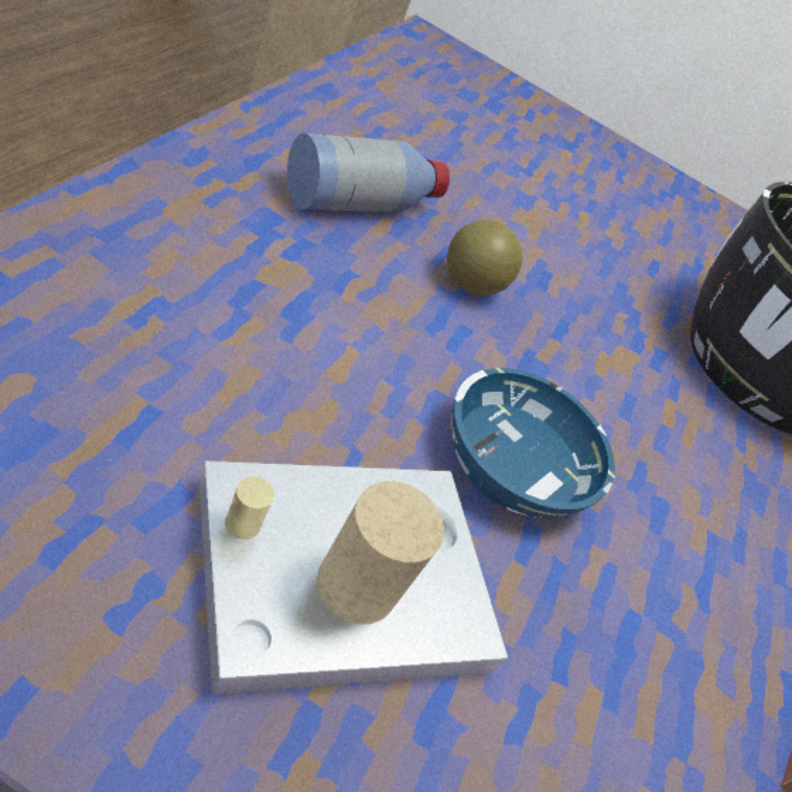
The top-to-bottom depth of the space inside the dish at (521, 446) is 2.2 cm.
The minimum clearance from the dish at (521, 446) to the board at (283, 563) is 1.1 cm.
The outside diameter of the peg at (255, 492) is 1.8 cm.
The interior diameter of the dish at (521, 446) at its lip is 10.0 cm.
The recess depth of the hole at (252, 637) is 0.5 cm.
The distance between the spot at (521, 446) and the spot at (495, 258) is 14.6 cm.
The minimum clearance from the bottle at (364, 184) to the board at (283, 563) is 23.5 cm.
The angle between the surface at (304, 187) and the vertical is 0 degrees.
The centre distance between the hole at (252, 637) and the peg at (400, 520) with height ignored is 5.9 cm.
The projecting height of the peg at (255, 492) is 2.7 cm.
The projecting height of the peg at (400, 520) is 5.8 cm.
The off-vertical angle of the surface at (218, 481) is 90 degrees.
